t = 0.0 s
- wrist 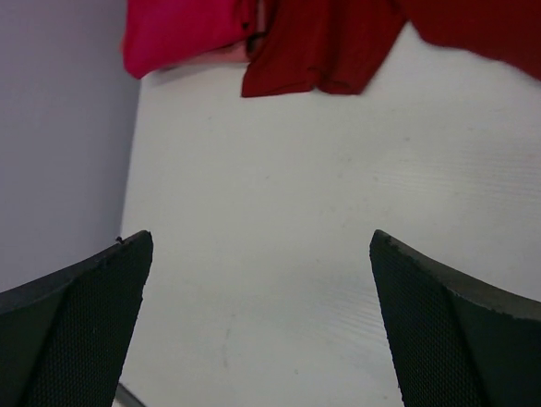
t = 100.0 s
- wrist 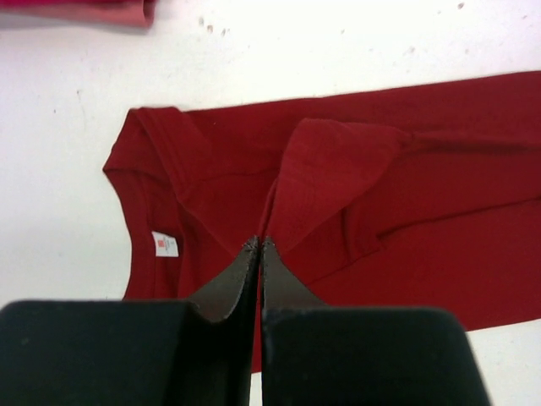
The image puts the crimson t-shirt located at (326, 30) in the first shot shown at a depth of 32.3 cm.
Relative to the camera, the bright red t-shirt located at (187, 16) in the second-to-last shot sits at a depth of 40.5 cm.
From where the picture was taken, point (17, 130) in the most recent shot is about 31.5 cm away.
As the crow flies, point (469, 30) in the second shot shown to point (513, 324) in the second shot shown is 31.8 cm.
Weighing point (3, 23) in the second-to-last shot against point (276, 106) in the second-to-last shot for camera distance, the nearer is point (276, 106) in the second-to-last shot.
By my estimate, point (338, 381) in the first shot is 30.8 cm from the camera.
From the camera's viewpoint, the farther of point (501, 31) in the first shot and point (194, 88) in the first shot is point (194, 88) in the first shot.
